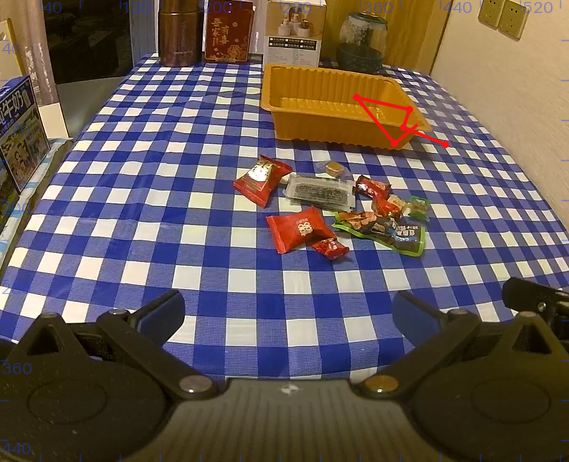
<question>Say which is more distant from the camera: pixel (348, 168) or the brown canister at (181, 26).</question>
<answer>brown canister at (181, 26)</answer>
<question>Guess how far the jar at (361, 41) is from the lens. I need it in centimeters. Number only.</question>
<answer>67.4</answer>
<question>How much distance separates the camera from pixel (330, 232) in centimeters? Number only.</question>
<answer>36.3</answer>
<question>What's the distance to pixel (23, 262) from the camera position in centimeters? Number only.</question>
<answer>27.7</answer>
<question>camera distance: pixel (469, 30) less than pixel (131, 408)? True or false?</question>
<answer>false</answer>
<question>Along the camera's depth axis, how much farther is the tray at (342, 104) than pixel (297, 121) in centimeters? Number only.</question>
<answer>15.0</answer>
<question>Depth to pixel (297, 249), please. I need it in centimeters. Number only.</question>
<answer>35.1</answer>
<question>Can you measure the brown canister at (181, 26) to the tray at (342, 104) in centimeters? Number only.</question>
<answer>42.0</answer>
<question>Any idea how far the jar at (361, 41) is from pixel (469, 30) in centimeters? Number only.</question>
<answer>33.1</answer>
